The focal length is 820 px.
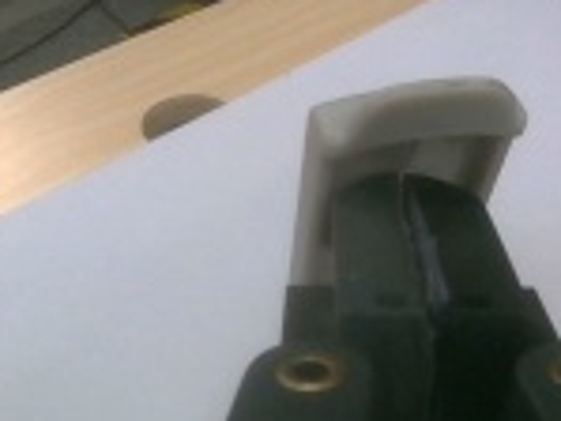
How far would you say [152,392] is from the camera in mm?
282

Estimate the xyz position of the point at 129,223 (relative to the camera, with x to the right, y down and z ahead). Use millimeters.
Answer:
(-61, 5, 339)

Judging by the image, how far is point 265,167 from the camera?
14.46 inches

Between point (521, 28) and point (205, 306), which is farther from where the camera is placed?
point (521, 28)

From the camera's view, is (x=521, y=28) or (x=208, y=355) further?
(x=521, y=28)

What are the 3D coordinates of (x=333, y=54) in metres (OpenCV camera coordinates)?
(0.029, -0.084, 0.436)

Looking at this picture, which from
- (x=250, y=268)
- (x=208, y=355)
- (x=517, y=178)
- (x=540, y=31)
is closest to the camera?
(x=208, y=355)

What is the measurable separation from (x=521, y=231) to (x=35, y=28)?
152.9 centimetres

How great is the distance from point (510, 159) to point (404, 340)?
316 mm

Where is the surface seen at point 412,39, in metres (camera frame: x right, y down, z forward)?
(0.074, -0.095, 0.450)

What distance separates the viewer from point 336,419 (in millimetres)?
66

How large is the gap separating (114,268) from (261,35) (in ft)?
0.69

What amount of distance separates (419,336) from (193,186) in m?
0.28

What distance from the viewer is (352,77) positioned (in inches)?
16.61

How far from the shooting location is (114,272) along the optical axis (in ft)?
1.05

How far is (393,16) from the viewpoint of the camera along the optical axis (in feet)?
1.66

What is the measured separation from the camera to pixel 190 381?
286mm

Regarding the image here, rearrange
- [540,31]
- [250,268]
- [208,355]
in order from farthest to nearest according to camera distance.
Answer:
[540,31] > [250,268] > [208,355]

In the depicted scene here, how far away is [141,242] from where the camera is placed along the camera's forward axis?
0.33 meters

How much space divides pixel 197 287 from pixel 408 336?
0.24m

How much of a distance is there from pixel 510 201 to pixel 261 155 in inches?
4.46

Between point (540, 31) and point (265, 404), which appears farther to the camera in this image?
point (540, 31)

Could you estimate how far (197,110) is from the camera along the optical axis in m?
0.43
